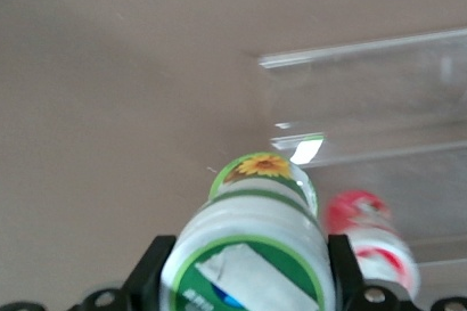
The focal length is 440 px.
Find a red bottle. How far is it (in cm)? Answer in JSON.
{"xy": [373, 242], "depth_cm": 26.8}
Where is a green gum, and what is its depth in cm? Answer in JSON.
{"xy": [244, 283], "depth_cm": 12.9}
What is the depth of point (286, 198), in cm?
15.3
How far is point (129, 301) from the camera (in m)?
0.107
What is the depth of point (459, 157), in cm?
42.4
